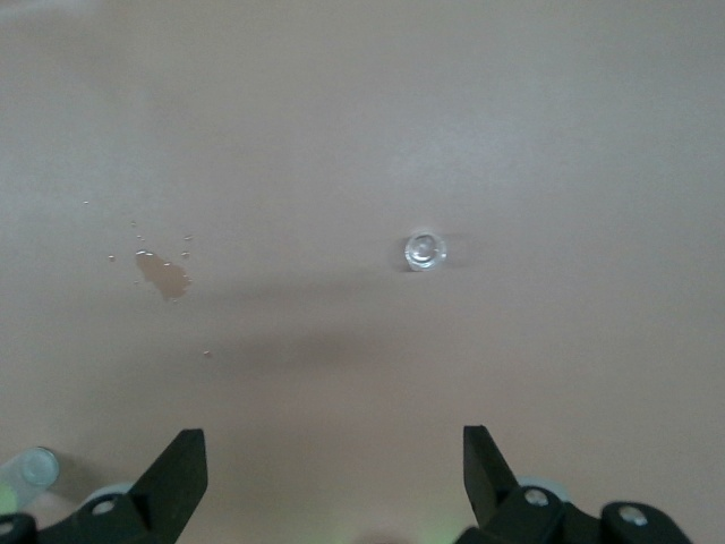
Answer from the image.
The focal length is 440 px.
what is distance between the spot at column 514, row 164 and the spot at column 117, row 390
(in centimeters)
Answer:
68.8 centimeters
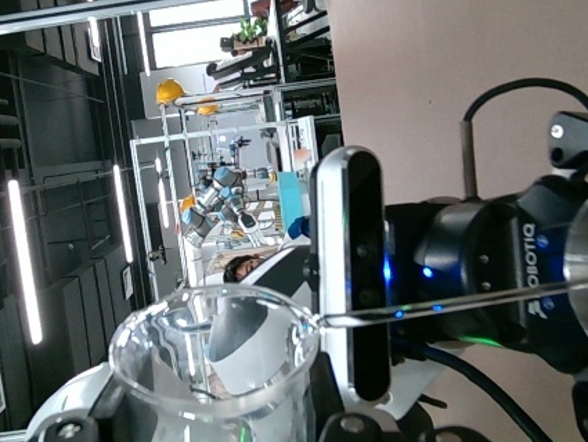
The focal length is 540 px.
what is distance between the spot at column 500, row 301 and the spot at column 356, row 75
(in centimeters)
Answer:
97.7 centimeters
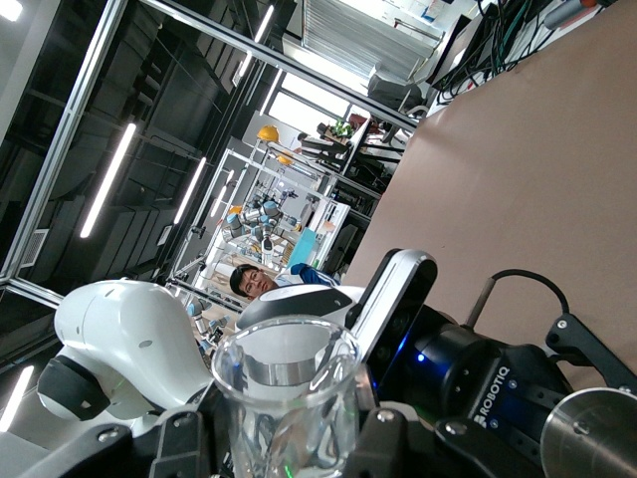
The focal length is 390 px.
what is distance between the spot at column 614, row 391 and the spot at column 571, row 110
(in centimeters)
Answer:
48.8 centimeters
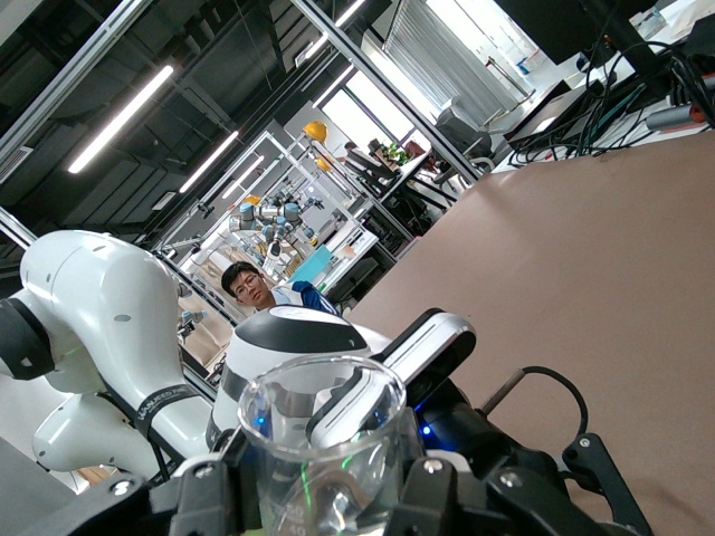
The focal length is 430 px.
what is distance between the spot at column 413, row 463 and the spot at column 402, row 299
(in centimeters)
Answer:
97.8 centimeters
